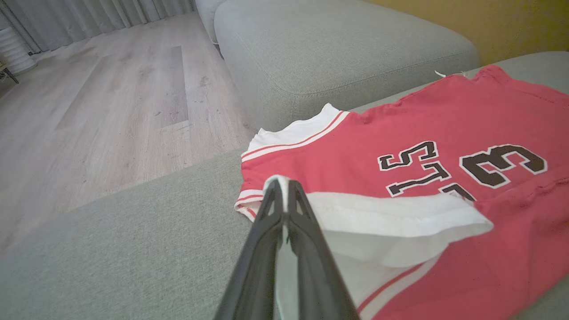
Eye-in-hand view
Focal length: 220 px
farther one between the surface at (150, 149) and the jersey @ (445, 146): surface at (150, 149)
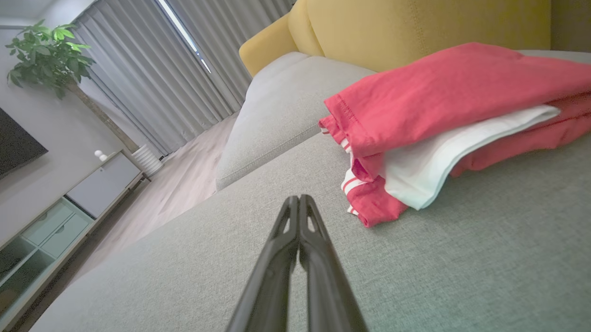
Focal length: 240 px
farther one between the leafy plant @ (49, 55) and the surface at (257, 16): surface at (257, 16)
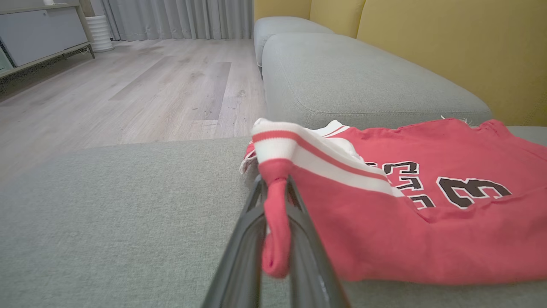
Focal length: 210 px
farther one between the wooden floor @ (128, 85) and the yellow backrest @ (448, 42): wooden floor
